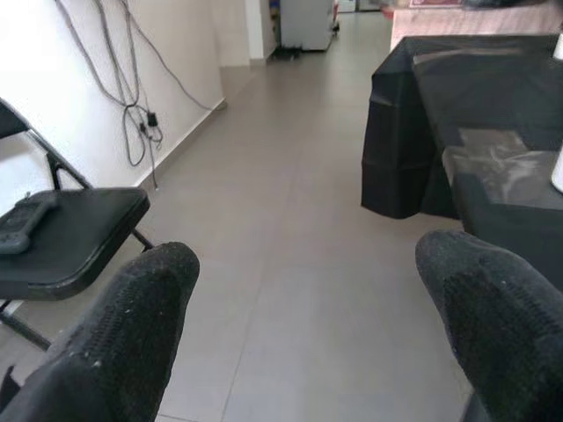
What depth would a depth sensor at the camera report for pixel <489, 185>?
The camera is separated from pixel <489, 185> by 30.4 centimeters.

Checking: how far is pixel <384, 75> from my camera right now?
From the viewpoint of this photo, pixel <384, 75> is 82.4 centimeters away.

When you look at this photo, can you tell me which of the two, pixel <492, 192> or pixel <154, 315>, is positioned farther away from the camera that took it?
Of pixel <492, 192> and pixel <154, 315>, the more distant from the viewpoint is pixel <492, 192>.

